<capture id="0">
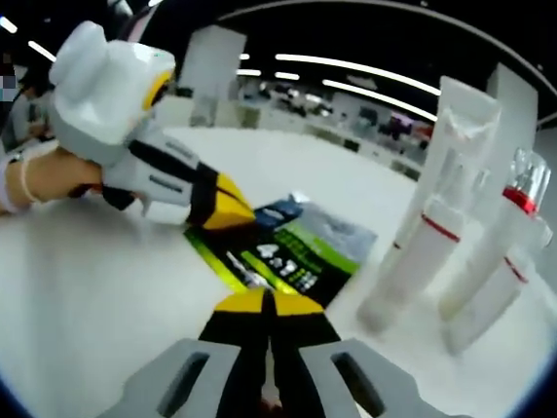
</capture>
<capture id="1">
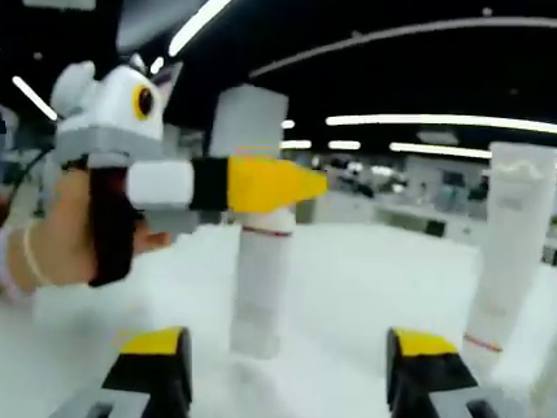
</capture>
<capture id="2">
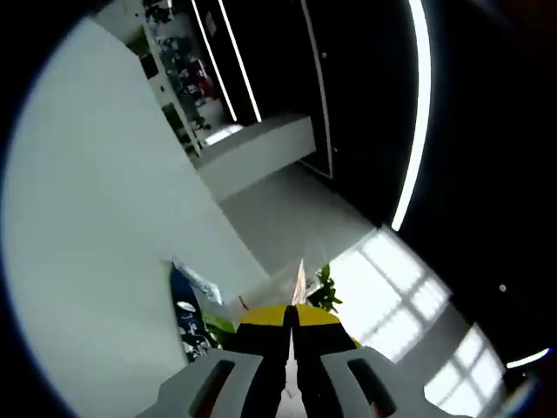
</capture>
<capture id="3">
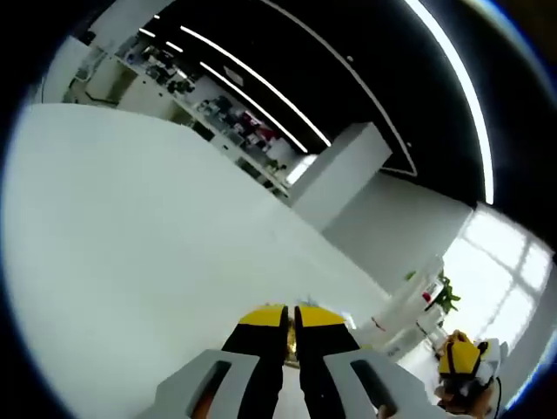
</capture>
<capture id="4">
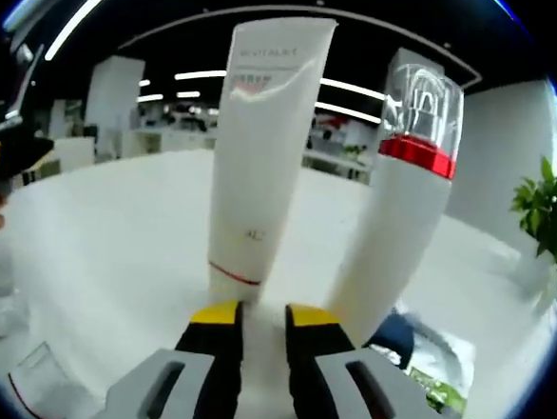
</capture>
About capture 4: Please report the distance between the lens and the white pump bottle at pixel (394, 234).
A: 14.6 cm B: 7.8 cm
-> B
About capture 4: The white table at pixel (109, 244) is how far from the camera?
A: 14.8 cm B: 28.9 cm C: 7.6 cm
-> A
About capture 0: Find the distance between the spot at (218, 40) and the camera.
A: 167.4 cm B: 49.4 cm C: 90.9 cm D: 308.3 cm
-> D
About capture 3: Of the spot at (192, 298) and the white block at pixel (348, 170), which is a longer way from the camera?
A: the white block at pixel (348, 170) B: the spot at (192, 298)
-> A
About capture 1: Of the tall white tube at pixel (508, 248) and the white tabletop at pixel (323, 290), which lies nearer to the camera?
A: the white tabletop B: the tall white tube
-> B
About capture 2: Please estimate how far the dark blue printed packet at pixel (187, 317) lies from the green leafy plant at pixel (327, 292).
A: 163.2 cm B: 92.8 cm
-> B
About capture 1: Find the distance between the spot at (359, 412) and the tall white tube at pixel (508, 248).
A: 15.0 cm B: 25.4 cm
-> A
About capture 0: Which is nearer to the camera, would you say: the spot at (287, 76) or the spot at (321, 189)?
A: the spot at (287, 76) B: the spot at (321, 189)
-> B
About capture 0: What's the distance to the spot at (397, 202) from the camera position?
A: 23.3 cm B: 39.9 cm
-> B
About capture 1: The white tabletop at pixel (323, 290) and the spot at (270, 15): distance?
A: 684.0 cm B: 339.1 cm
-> B
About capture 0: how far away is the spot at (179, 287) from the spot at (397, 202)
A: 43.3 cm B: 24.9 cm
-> A
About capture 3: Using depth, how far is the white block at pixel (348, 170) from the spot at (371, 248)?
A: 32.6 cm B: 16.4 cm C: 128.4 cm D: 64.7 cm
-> C
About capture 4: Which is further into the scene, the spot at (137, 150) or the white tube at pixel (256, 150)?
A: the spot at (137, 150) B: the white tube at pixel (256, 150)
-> A
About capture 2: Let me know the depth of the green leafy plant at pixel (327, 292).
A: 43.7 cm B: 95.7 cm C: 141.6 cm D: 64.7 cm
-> B
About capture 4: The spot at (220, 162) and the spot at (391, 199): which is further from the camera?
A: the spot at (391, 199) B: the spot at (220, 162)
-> B
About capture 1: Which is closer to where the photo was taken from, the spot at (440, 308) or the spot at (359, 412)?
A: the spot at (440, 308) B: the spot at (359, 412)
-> B
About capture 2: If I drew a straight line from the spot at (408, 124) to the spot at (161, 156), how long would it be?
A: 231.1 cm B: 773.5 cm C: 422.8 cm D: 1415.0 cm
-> A
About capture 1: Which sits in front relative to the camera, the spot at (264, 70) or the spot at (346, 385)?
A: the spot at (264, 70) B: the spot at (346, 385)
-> B
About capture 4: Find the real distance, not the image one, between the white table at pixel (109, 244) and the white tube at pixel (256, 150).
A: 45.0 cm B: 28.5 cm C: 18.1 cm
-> C
